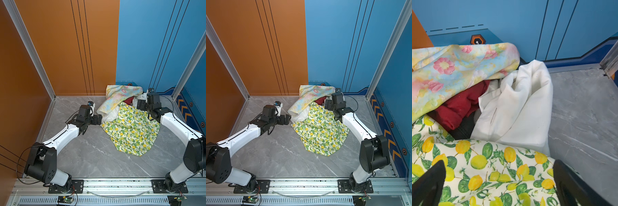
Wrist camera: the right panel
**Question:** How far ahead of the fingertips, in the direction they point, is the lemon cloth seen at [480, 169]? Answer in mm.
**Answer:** About 53 millimetres along the axis.

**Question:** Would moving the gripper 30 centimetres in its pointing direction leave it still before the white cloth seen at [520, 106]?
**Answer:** nope

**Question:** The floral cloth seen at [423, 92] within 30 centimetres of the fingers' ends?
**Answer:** yep

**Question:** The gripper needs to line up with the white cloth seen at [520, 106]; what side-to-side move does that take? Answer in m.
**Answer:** For the white cloth seen at [520, 106]: 0.042 metres to the right.

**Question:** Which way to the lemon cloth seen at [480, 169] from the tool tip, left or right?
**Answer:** My answer: left.

